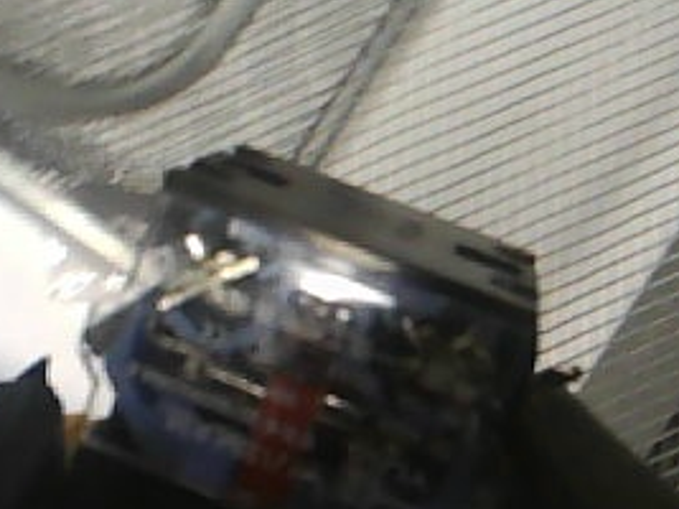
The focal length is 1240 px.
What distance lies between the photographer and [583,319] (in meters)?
0.336

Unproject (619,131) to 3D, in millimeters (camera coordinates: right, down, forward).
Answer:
(74, -33, 337)

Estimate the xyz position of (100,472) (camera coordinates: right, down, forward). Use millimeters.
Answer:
(-21, 19, 112)

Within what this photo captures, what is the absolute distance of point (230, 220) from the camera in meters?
0.112

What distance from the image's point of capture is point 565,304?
33.6cm

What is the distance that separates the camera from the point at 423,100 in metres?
0.337

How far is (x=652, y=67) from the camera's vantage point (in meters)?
0.337

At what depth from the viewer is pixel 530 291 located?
0.384 feet

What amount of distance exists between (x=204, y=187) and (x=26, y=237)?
235 mm

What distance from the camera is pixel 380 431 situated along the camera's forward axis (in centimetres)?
11.0

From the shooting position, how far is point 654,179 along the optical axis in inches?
13.25

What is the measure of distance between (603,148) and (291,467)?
0.796 feet

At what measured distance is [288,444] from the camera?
0.110 metres

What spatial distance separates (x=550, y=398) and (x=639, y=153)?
0.236 m

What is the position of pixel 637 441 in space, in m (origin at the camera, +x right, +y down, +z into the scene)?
(0.086, 0.054, 0.371)

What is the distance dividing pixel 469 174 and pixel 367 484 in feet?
0.760
